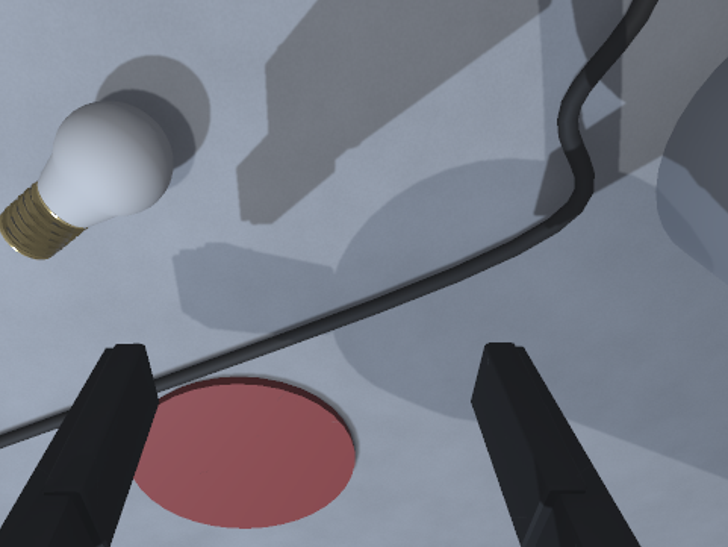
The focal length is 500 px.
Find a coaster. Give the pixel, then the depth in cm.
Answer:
(244, 453), 20.0 cm

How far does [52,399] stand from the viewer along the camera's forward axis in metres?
0.177

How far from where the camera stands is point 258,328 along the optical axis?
0.171 m

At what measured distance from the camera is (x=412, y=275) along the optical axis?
0.547 ft

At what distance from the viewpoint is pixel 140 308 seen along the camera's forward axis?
161 millimetres

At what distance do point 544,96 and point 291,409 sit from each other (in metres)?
0.135

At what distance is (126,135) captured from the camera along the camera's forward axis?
10.9 cm

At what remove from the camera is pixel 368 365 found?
187 mm

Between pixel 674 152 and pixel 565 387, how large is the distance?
9.7 centimetres

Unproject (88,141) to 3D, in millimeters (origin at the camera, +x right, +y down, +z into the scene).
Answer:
(-62, -29, 106)

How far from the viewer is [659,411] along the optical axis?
219 mm

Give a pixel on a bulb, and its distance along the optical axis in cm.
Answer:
(90, 178), 10.8 cm

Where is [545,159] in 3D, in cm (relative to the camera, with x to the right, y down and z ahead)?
(5.2, -3.3, 15.1)

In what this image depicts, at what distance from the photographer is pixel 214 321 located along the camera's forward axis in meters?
0.167

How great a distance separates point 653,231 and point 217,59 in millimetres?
143
